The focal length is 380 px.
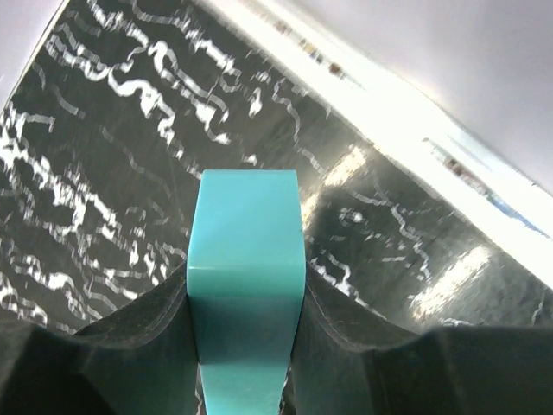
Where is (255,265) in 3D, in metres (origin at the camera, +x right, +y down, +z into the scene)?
(-0.006, 0.016, 0.101)

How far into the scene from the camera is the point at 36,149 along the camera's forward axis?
388 millimetres

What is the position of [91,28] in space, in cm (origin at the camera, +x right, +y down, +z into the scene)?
(-18.8, -18.2, 36.7)

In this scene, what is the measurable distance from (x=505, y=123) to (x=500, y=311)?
0.143 m

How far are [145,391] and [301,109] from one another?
293 millimetres

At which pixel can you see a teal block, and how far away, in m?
(246, 233), 0.108 m

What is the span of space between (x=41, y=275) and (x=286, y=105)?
320 millimetres

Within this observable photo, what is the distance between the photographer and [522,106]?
26.9 centimetres

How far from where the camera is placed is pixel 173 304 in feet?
0.291

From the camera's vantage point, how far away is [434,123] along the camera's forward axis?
1.037 ft

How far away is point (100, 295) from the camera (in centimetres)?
37.8

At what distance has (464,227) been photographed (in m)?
0.303

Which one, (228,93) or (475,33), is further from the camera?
(228,93)

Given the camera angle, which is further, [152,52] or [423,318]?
[152,52]

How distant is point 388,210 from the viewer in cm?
31.5

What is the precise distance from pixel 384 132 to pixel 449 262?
0.381ft

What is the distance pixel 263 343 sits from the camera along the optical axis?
0.119 m

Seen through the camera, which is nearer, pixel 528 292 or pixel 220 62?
pixel 528 292
